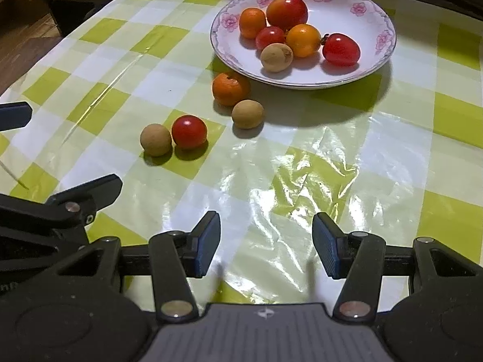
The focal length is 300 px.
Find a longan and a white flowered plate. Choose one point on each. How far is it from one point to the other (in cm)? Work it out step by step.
Longan: pixel (248, 113), depth ≈ 23.7 cm
White flowered plate: pixel (349, 3), depth ≈ 31.0 cm
Offset in the image plane ≈ 17.7 cm
Depth offset = 31.0 - 23.7 = 7.3 cm
Straight-line distance = sqrt(offset in the image plane^2 + depth offset^2) = sqrt(17.7^2 + 7.3^2) = 19.1 cm
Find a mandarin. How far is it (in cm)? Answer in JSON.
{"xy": [229, 88], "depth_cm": 24.8}
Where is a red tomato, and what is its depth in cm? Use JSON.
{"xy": [189, 132], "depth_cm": 22.7}
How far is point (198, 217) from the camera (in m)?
0.208
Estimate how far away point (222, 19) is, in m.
0.295
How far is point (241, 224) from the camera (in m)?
0.203
